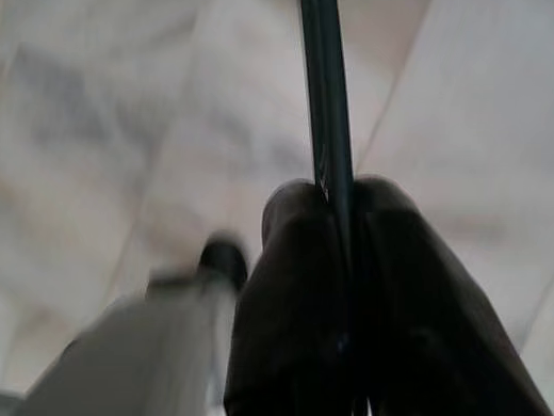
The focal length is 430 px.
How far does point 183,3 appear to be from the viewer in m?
0.63

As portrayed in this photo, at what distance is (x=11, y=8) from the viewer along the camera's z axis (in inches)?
25.88

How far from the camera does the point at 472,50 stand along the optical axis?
0.61m

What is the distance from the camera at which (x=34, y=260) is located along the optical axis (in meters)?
0.66

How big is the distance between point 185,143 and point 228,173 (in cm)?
7.8

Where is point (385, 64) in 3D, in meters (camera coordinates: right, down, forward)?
(0.157, -0.208, 0.619)

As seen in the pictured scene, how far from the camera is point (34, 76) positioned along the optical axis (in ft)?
2.13

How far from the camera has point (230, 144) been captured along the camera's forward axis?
634mm

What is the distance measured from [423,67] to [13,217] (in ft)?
2.17

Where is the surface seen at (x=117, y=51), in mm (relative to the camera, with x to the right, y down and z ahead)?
(-241, -237, 637)

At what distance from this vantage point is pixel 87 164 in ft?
2.13

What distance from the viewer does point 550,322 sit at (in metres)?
0.64

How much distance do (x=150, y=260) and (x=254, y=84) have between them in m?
0.30

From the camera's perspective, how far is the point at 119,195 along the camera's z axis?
0.65m

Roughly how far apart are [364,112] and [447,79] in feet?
0.42

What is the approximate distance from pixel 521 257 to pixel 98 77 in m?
0.68

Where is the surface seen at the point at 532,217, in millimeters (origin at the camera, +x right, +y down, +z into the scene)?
(367, 13, 626)

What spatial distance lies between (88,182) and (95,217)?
5.3cm
